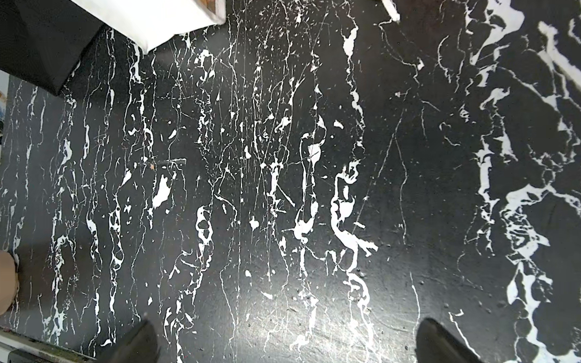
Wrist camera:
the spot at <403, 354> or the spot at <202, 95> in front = spot at <403, 354>
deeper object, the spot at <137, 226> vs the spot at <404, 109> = spot at <137, 226>
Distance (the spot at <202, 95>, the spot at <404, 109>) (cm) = 24
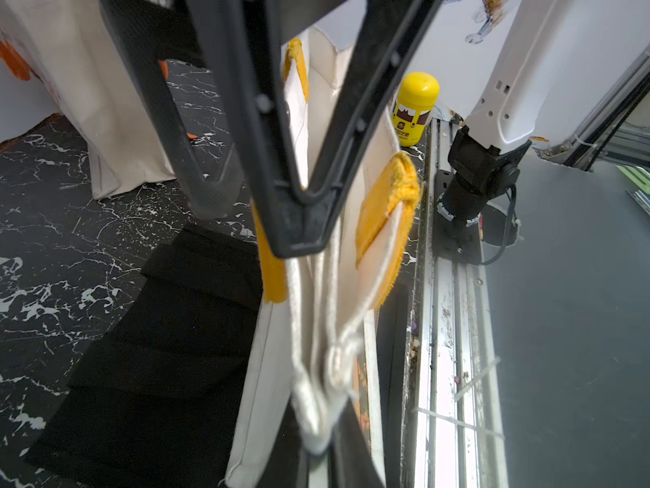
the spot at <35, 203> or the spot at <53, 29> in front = spot at <53, 29>
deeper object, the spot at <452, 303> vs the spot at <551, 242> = spot at <551, 242>
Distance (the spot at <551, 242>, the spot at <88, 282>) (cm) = 69
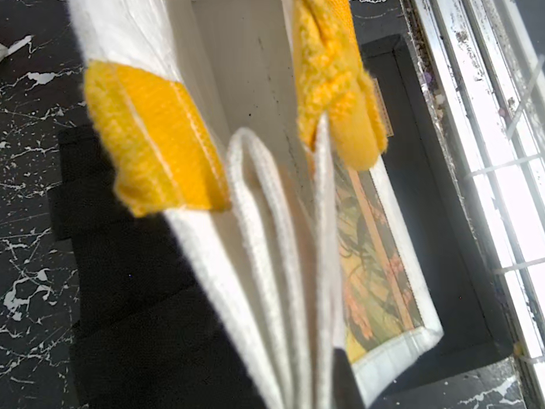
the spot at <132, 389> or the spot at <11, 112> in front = spot at <132, 389>
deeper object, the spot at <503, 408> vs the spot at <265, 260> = spot at <503, 408>
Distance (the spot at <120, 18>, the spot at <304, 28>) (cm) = 5
